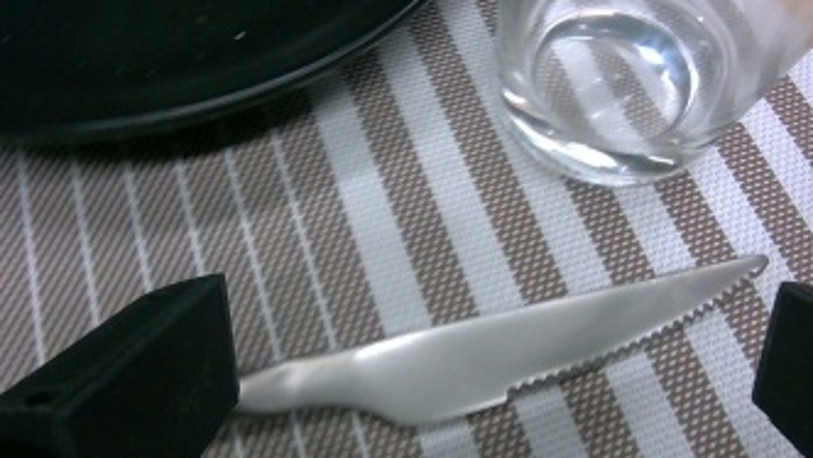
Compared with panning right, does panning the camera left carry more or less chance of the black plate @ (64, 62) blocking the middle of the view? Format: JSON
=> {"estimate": "more"}
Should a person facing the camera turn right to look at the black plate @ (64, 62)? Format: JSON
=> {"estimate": "yes"}
